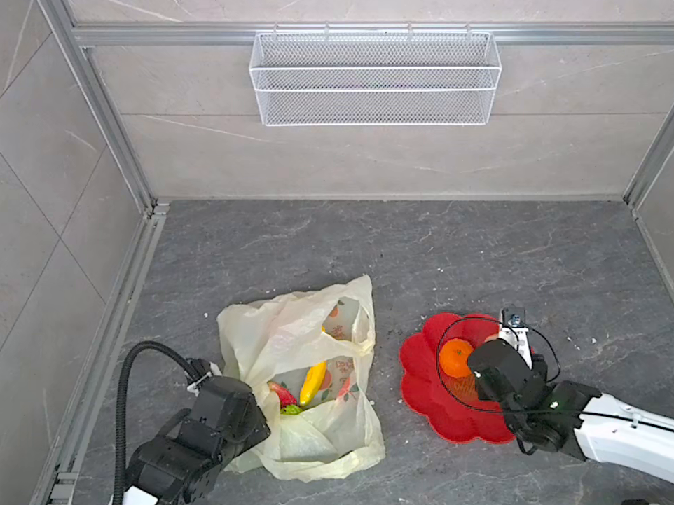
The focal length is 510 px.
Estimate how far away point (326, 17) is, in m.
0.921
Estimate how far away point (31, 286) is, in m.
0.861
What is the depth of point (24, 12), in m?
0.844
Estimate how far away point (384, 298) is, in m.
1.052
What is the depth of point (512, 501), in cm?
81.0
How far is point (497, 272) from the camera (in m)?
1.095
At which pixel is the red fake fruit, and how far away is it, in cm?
(286, 398), 89.2 cm
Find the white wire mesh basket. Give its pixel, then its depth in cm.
(294, 85), 95.2 cm
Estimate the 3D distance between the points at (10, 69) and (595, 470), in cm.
114.3
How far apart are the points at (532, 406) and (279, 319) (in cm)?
42.3
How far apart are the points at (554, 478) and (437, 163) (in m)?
0.684
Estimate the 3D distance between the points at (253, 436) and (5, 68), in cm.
68.2
